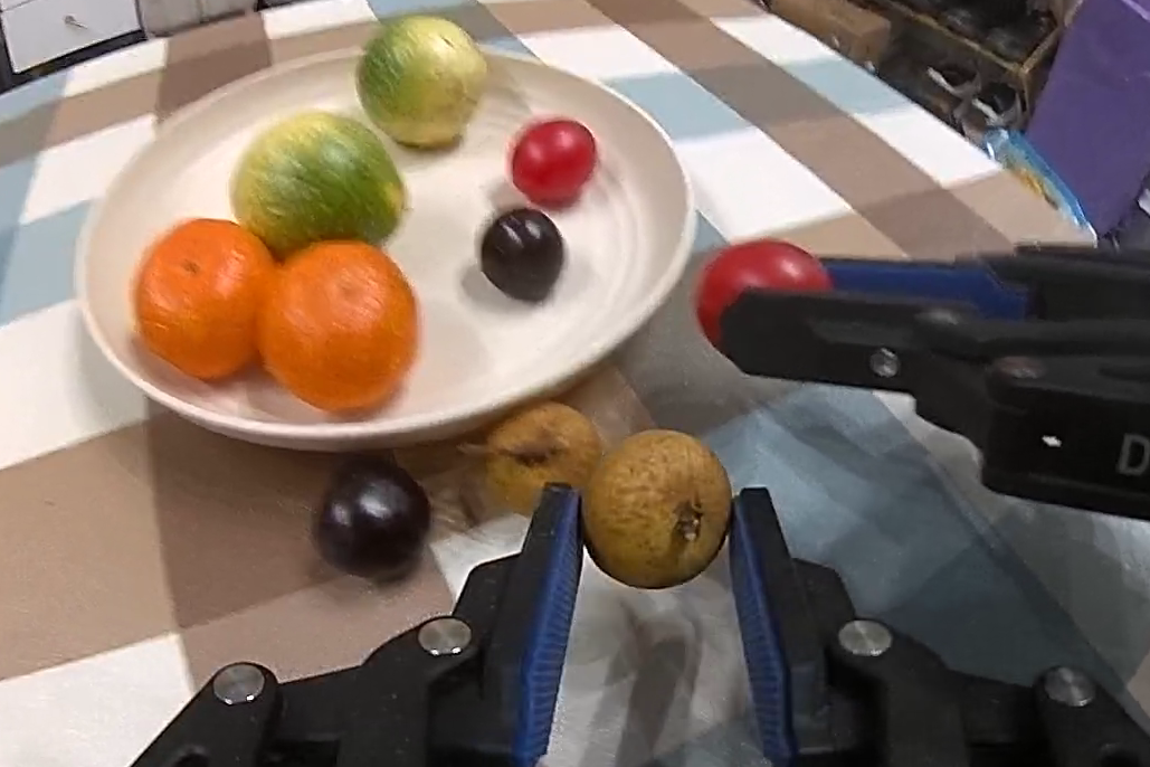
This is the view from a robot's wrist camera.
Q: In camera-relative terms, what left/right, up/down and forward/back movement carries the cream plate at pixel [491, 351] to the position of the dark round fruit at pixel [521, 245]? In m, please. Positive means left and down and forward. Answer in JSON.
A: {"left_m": -0.008, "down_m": -0.029, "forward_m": 0.003}
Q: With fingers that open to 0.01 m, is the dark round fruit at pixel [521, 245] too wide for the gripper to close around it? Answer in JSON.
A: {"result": true}
